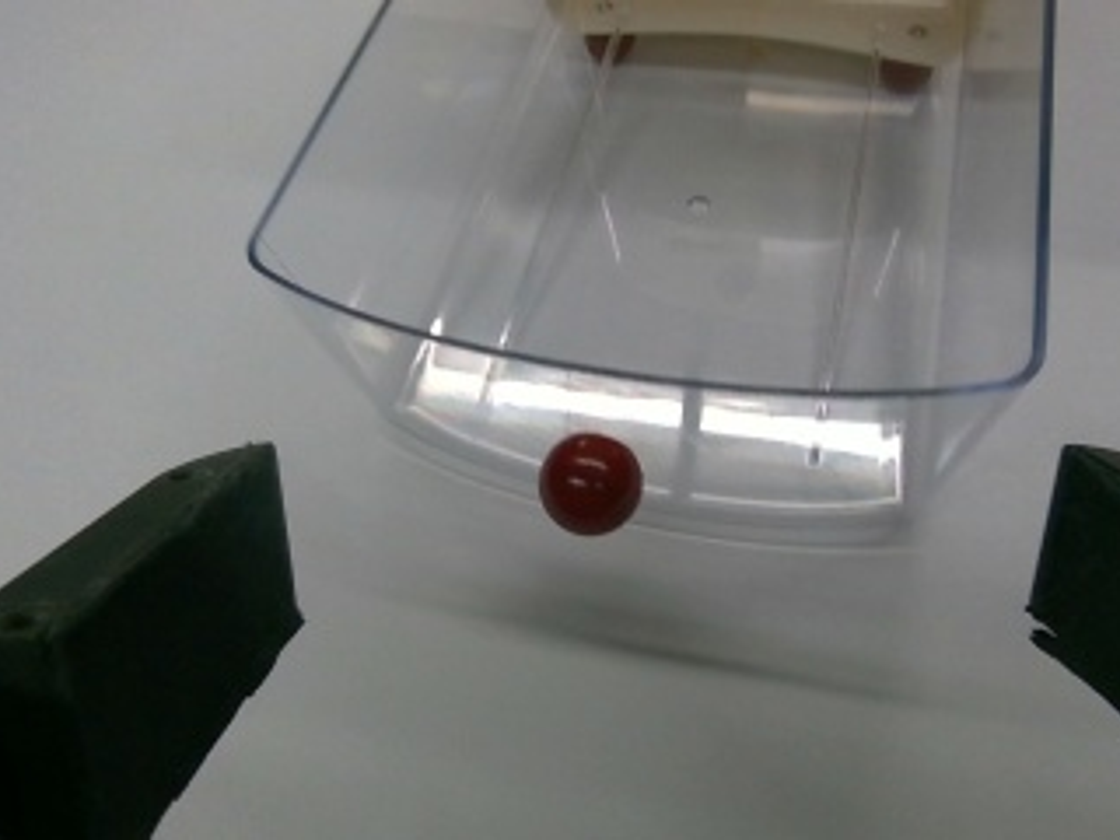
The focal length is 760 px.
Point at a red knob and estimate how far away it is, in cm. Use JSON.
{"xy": [589, 484], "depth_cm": 12.4}
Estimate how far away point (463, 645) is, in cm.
15.0
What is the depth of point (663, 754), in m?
0.136
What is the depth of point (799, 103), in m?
0.231
